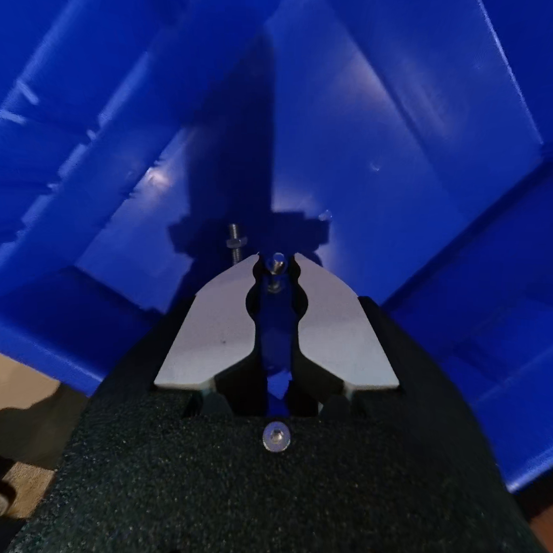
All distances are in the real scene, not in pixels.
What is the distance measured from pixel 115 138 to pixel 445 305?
195 millimetres

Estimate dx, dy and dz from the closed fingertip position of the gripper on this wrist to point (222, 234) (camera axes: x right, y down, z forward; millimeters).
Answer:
(-34, -16, 4)

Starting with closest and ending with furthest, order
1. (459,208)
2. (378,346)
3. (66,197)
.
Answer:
(378,346) < (66,197) < (459,208)

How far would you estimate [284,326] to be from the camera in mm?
175

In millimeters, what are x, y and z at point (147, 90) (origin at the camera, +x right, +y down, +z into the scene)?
(-48, -69, 86)

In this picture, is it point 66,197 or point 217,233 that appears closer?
point 66,197

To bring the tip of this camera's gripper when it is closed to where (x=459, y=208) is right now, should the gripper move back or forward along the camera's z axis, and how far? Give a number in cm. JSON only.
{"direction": "forward", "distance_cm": 1.9}

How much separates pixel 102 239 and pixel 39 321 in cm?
5.3

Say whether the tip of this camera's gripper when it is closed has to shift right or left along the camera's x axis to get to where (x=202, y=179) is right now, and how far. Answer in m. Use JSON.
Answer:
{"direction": "left", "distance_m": 0.043}

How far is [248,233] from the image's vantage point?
14.9 centimetres

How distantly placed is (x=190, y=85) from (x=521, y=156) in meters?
0.207

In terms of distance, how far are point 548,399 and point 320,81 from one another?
0.184 m

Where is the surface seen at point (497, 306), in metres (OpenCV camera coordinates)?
(0.124, 0.017, 0.130)

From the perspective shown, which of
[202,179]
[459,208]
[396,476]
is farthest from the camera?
[459,208]

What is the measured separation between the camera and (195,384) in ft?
0.204

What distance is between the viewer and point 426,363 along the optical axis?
2.65 inches

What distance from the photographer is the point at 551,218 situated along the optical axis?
13.8cm

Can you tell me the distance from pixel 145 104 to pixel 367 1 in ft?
0.406

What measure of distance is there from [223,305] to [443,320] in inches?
5.42

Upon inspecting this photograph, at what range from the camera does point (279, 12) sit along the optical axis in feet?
0.375

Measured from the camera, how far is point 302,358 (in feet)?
0.227

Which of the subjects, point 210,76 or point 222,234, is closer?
point 210,76

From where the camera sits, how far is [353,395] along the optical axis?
6.1 centimetres

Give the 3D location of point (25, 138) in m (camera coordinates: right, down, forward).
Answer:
(-0.068, -0.037, 0.063)

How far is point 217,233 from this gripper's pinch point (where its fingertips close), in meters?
0.041

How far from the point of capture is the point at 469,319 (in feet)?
0.445

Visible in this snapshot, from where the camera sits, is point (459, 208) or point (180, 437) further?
point (459, 208)
